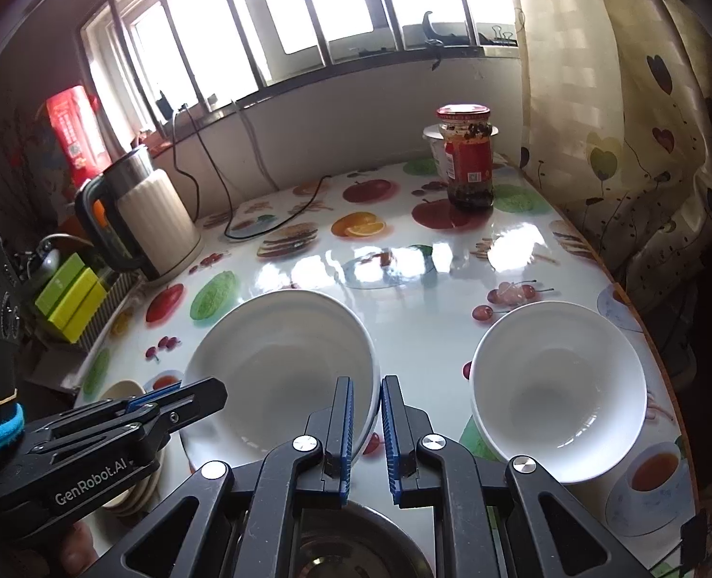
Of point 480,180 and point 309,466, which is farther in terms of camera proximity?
point 480,180

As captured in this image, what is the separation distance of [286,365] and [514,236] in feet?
0.929

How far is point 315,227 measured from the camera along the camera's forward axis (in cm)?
42.7

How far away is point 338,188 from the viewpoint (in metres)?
0.516

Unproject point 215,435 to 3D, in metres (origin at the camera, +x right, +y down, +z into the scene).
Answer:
(-0.078, 0.079, 0.134)

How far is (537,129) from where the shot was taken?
37.4 centimetres

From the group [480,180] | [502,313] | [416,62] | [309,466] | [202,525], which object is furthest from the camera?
[416,62]

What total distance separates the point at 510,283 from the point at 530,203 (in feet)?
0.557

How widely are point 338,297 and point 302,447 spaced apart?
0.232m

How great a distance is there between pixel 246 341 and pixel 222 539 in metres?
0.126

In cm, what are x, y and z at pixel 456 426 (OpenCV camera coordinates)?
(6.9, 9.3, 17.8)

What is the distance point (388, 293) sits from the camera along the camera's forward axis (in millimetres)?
289

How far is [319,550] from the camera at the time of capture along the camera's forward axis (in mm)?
129

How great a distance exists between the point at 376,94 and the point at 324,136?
0.444ft

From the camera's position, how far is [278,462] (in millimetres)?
67

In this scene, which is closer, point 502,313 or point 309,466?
point 309,466

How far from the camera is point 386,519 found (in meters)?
0.115

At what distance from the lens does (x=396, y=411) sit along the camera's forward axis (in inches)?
3.59

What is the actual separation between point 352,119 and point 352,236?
0.954 feet

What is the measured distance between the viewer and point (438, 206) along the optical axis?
38.6 centimetres

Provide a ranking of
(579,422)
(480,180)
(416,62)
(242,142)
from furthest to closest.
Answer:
1. (242,142)
2. (416,62)
3. (480,180)
4. (579,422)

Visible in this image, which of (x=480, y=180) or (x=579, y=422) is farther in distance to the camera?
(x=480, y=180)

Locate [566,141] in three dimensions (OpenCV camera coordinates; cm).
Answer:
(32.9, -24.2, 33.5)
